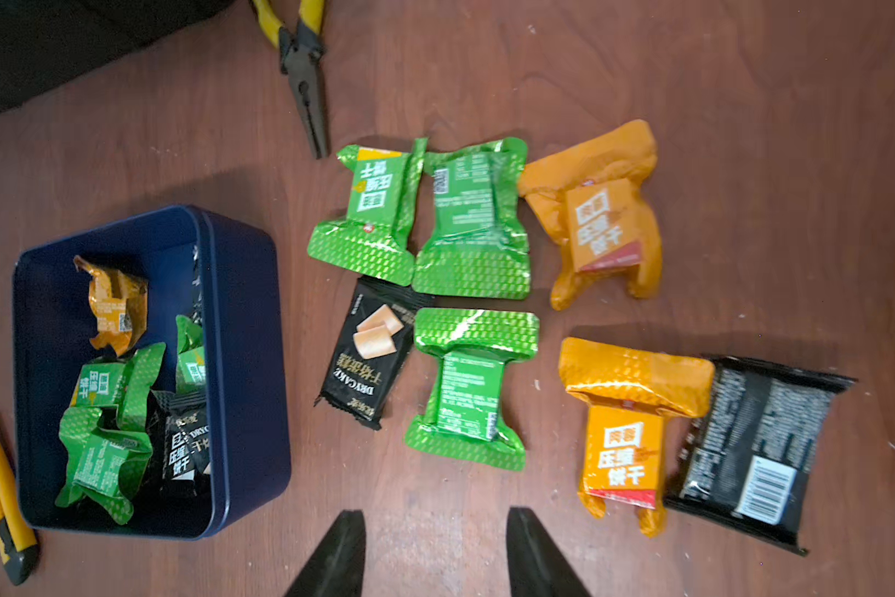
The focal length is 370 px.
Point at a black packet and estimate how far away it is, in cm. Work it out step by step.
Location: (750, 450)
Edge pixels: (735, 528), (781, 365)
Apparent size = √((781 - 735)² + (528 - 365)²) = 169 px
True size ≈ 7.3 cm
Distance from the camera = focal length × true size / apparent size = 370 × 7.3 / 169 = 16.0 cm
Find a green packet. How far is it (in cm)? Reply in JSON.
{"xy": [475, 341], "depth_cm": 20.6}
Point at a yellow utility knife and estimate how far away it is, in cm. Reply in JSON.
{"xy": [15, 538], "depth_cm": 33.9}
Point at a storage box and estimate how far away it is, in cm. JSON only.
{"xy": [147, 245], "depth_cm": 28.9}
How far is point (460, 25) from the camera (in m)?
0.232
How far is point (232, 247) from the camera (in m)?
0.231
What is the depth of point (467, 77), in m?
0.230
